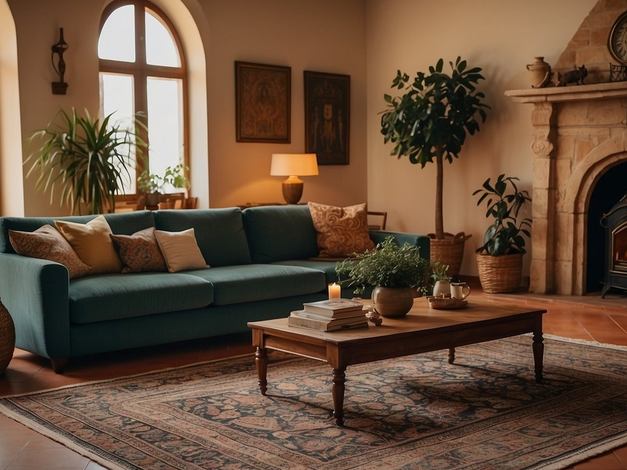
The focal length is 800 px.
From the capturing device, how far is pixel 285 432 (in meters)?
3.32

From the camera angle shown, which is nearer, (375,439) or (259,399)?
(375,439)

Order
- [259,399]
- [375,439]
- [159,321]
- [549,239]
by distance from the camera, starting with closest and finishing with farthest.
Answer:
[375,439] → [259,399] → [159,321] → [549,239]

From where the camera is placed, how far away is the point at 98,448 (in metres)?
3.12

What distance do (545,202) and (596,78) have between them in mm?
1075

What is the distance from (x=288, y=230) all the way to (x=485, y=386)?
234 cm

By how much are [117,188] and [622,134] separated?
395 centimetres

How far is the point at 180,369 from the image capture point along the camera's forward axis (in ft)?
14.4

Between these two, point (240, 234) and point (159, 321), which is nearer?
point (159, 321)

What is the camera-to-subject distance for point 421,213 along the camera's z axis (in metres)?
8.17

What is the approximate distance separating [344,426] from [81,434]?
3.60 feet

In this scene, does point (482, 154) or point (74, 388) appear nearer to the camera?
point (74, 388)

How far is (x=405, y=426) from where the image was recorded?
339 cm

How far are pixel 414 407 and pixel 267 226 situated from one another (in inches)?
99.3

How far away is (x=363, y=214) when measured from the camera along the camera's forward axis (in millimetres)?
6099

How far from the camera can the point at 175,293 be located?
467 centimetres

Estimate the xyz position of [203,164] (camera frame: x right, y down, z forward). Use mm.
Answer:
(-1018, -650, 7412)

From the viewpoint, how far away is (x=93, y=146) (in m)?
6.01

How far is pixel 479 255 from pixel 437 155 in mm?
1011

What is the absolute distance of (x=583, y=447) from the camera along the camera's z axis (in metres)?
3.14

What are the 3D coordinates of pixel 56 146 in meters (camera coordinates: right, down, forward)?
(-1.99, -0.68, 6.17)

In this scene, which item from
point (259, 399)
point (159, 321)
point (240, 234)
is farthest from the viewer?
point (240, 234)

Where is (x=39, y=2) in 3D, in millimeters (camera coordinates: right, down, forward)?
(-2111, -1795, 6160)
